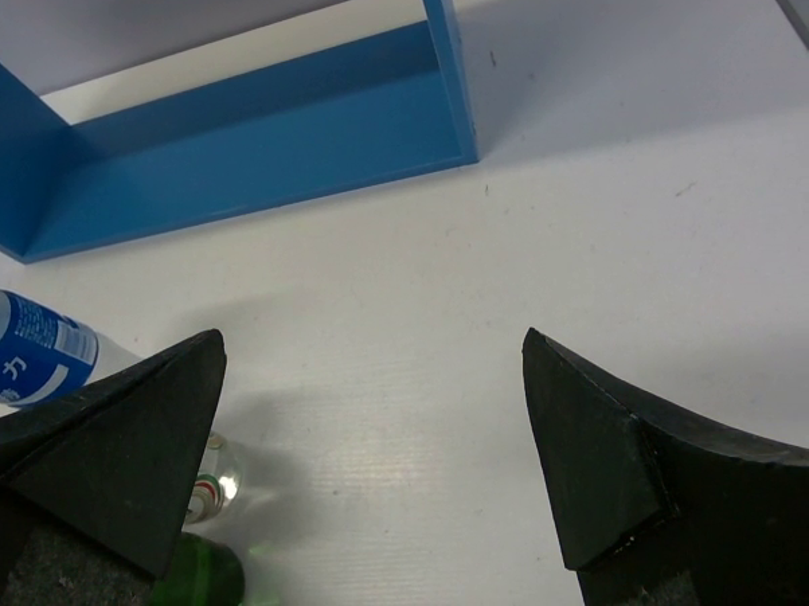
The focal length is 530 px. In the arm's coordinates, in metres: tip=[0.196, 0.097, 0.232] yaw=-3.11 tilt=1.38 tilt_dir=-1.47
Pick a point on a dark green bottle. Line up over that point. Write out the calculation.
Dark green bottle: pixel (207, 575)
Spot straight below the gripper: (489, 470)
Offset right in the picture: about -0.167 m
Offset up in the picture: about -0.064 m
Picture right, in the arm's axes = (cos(yaw), sin(yaw)) = (cos(-3.11), sin(-3.11)) = (-1.000, -0.032)
Picture up, in the arm's axes = (-sin(yaw), cos(yaw)) = (0.032, -1.000)
Move = offset right * picture right + offset up * picture up = -0.167 * (-1.000, -0.032) + (-0.064) * (0.032, -1.000) = (0.165, 0.069) m
Target = tip + move = (0.196, 0.097) + (0.165, 0.069) = (0.361, 0.166) m
Length of the move = sqrt(0.165^2 + 0.069^2) = 0.179 m
Lined up already (within 0.02 m)? 0.179 >= 0.02, so no
